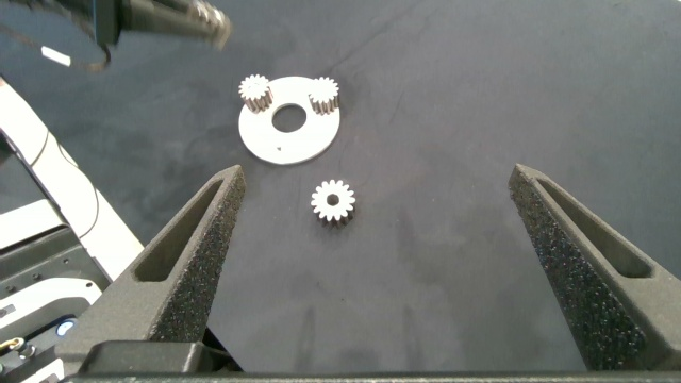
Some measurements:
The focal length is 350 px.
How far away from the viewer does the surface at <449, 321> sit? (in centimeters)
37.2 centimeters
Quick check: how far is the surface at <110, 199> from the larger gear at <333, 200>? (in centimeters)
29.3 centimeters
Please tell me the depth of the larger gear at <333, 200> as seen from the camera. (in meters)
0.425 meters
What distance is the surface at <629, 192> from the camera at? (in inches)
16.3 inches
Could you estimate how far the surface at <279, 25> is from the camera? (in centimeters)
54.7 centimeters
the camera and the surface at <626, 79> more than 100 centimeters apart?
no
